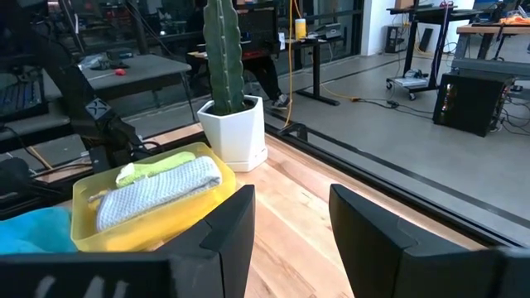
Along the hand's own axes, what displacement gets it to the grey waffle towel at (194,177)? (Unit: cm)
left: 14.2, down: 15.4, forward: 32.2
